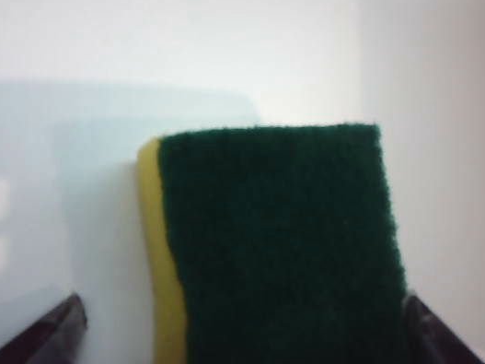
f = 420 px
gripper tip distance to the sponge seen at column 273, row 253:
15 millimetres
